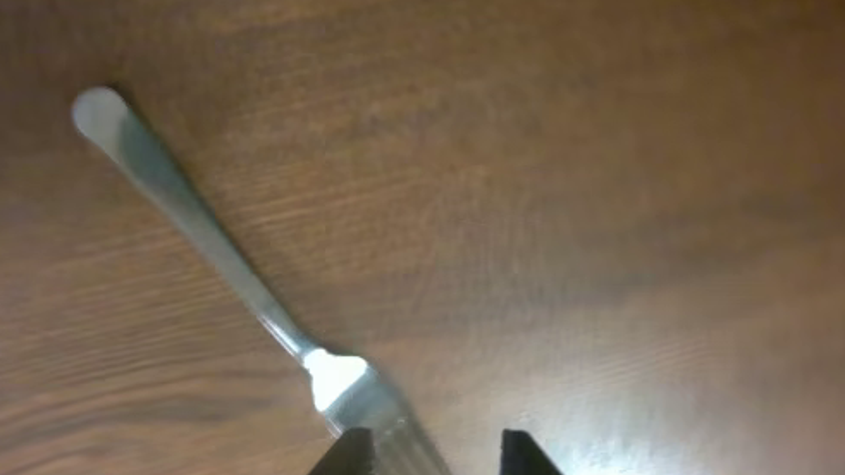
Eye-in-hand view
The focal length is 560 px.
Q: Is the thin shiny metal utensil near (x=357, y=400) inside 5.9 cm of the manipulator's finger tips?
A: no
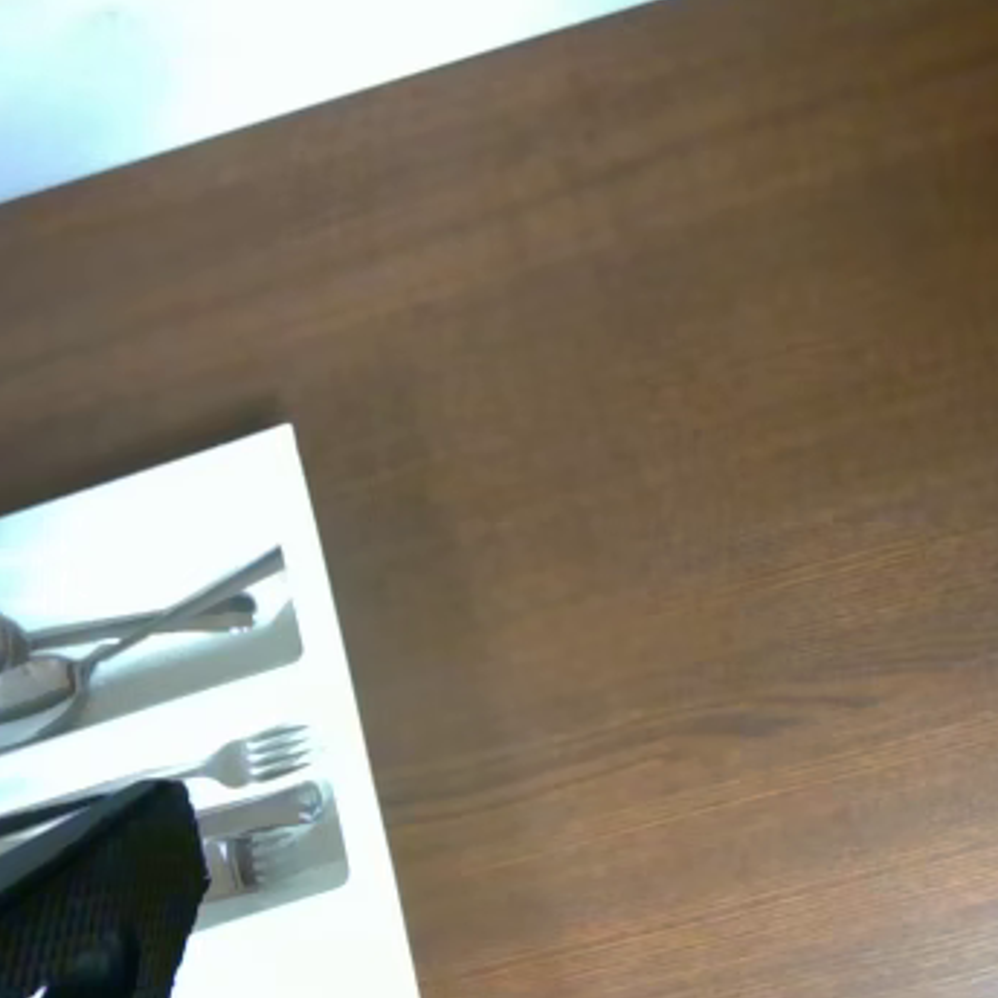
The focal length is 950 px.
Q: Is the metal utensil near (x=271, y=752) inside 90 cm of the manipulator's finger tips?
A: yes
